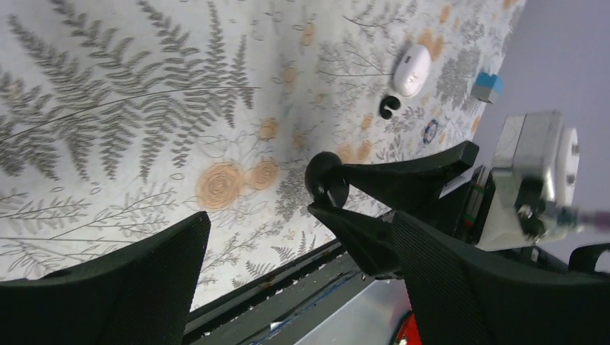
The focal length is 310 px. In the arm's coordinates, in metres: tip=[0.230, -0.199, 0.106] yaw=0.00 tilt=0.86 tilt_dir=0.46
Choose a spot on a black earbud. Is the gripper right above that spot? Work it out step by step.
Black earbud: pixel (390, 102)
Going straight down, the gripper lands at: (200, 153)
Offset right in the image ~ 0.226 m
Offset up in the image ~ -0.012 m (measured parallel to the ground, though from here the point appears above the landing spot)
Image right, in the arm's axes = (cos(yaw), sin(yaw)) = (cos(0.00), sin(0.00)) = (1.000, 0.000)
Image up, in the arm's axes = (-sin(yaw), cos(yaw)) = (0.000, 1.000)
Move = offset right * image right + offset up * image up = 0.226 * (1.000, 0.000) + (-0.012) * (0.000, 1.000) = (0.226, -0.012) m
Goal = tip + move = (0.230, -0.199) + (0.226, -0.012) = (0.456, -0.211) m
Length of the move = sqrt(0.226**2 + (-0.012)**2) = 0.226 m
Lined up (within 0.02 m)? 0.226 >= 0.02, so no
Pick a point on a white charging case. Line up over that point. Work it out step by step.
White charging case: pixel (411, 72)
Going straight down, the gripper lands at: (200, 153)
Offset right in the image ~ 0.234 m
Offset up in the image ~ 0.022 m
Image right, in the arm's axes = (cos(yaw), sin(yaw)) = (cos(0.00), sin(0.00)) = (1.000, 0.000)
Image up, in the arm's axes = (-sin(yaw), cos(yaw)) = (0.000, 1.000)
Move = offset right * image right + offset up * image up = 0.234 * (1.000, 0.000) + 0.022 * (0.000, 1.000) = (0.234, 0.022) m
Goal = tip + move = (0.230, -0.199) + (0.234, 0.022) = (0.464, -0.177) m
Length of the move = sqrt(0.234**2 + 0.022**2) = 0.235 m
Lined up before moving (within 0.02 m)? 0.235 >= 0.02, so no
